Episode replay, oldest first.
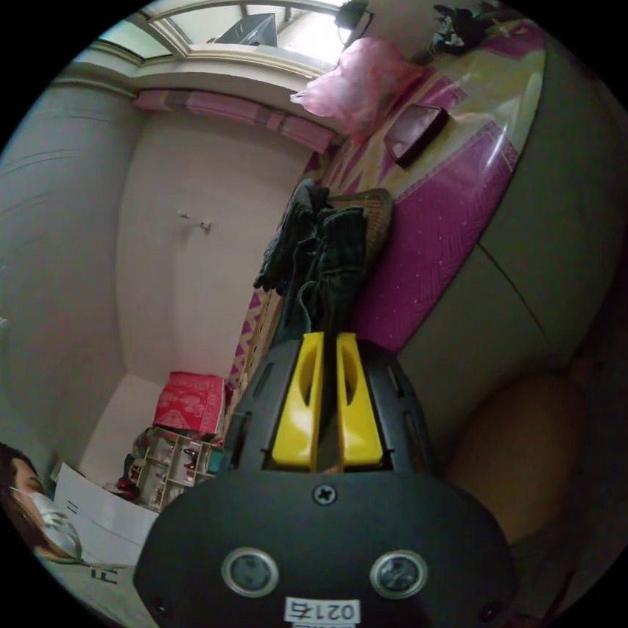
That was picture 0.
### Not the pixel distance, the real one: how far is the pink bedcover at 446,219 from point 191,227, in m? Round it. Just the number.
3.0

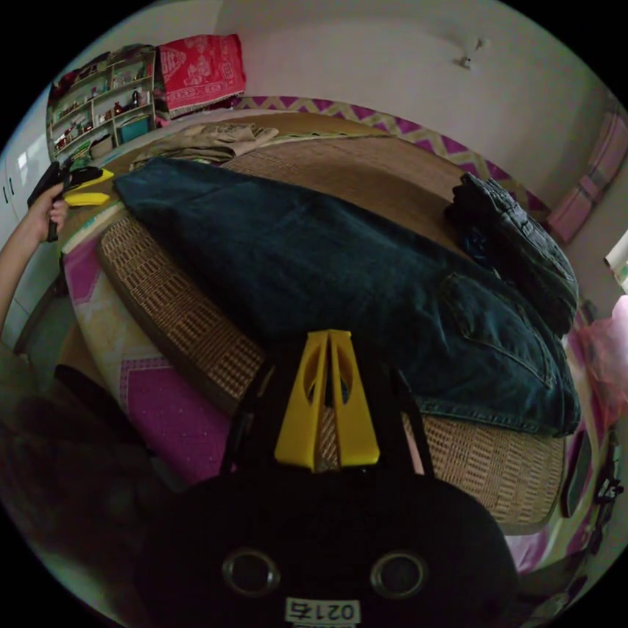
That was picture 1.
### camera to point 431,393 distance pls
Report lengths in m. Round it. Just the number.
0.2

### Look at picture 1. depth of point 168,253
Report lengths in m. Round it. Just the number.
0.3

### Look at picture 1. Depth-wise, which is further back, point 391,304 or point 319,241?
point 319,241

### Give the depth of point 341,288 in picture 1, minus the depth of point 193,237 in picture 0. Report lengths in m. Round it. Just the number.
-2.2

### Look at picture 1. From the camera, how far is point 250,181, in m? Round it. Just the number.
0.4

